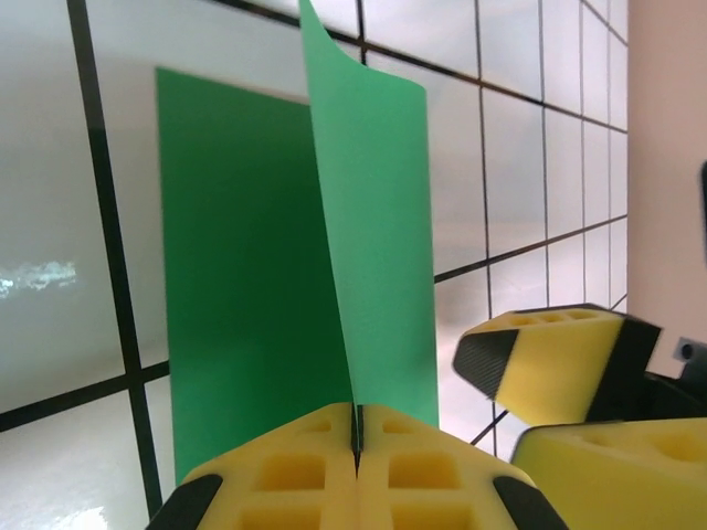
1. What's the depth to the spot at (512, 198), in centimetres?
About 27.8 cm.
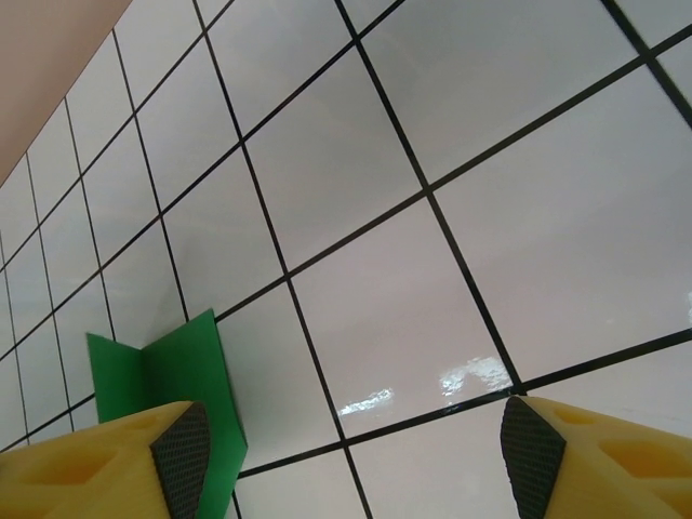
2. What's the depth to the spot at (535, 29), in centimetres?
About 18.6 cm.
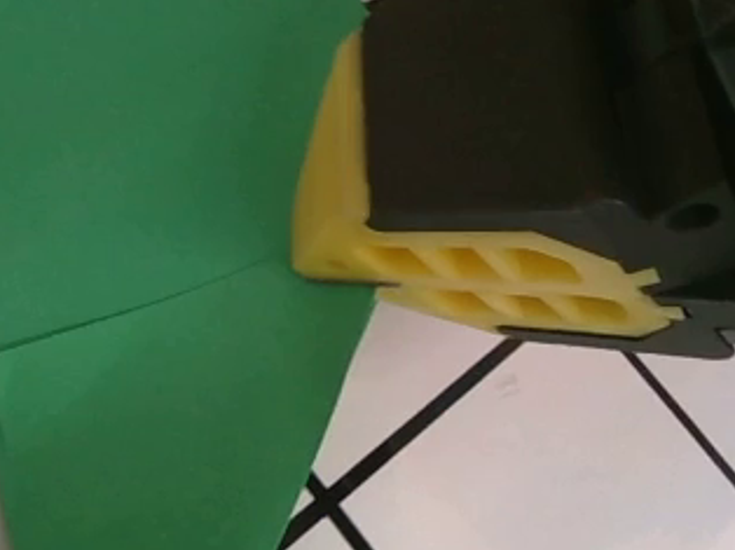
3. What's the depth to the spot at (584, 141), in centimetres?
About 11.3 cm.
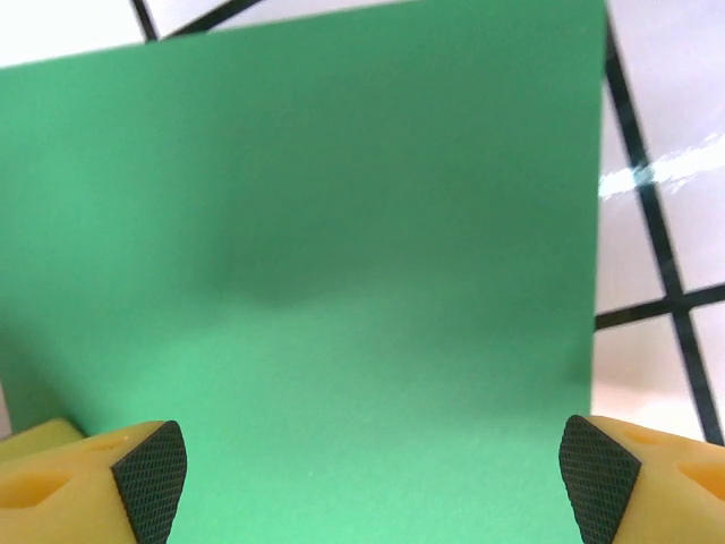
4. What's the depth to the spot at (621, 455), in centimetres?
About 7.2 cm.
